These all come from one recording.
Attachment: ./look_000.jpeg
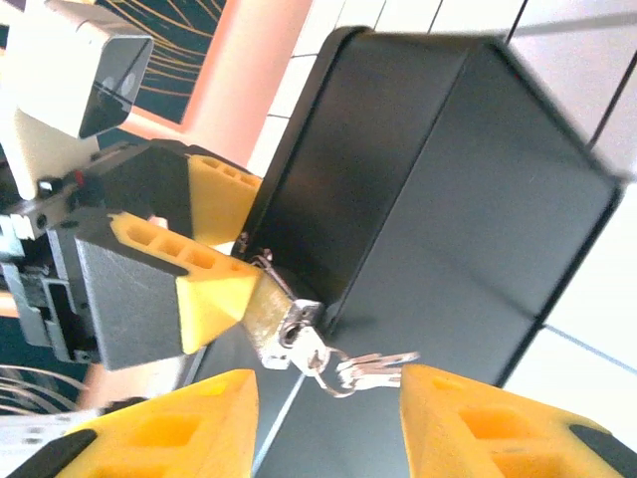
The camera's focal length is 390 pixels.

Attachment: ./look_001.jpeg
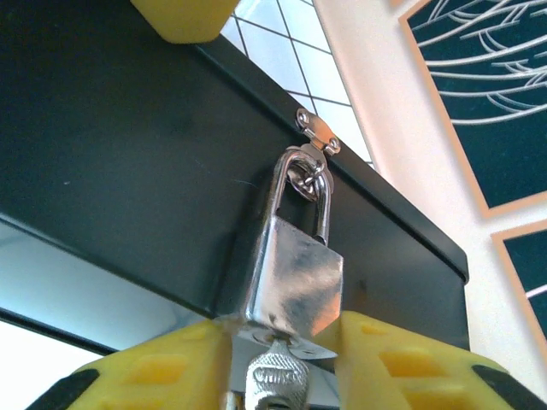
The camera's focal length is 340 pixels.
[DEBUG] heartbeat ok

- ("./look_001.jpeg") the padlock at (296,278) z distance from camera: 8.3 cm
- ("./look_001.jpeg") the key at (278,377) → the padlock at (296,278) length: 2.3 cm
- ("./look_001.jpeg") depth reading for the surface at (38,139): 7.2 cm
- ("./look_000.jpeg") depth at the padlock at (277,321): 14.1 cm
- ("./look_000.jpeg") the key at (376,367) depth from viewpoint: 14.8 cm
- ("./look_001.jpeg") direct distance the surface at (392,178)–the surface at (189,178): 48.8 cm
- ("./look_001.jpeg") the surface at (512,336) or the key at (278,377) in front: the key at (278,377)
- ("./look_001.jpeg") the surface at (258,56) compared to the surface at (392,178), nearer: the surface at (258,56)
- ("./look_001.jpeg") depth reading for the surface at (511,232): 43.0 cm
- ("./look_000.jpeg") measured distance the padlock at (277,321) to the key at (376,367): 4.2 cm
